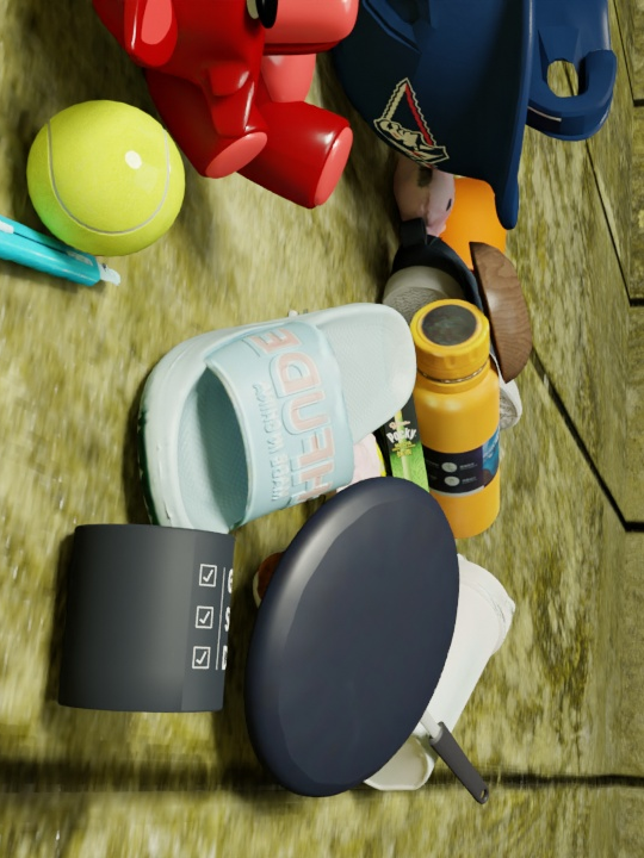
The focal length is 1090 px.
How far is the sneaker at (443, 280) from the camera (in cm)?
97.4
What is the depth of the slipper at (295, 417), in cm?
61.4
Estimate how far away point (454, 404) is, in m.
0.87
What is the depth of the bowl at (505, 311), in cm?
86.9
